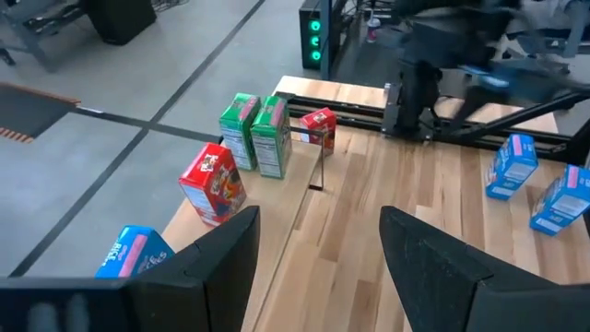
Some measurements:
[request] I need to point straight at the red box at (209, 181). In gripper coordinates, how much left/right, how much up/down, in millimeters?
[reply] left by 125 mm, then down by 93 mm
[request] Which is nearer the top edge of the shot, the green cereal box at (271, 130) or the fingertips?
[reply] the green cereal box at (271, 130)
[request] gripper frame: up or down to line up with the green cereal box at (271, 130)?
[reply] down
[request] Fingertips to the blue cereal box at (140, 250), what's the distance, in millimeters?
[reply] 294 mm
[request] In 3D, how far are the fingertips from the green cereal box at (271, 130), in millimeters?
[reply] 338 mm
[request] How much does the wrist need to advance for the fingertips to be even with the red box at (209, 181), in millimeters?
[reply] 264 mm
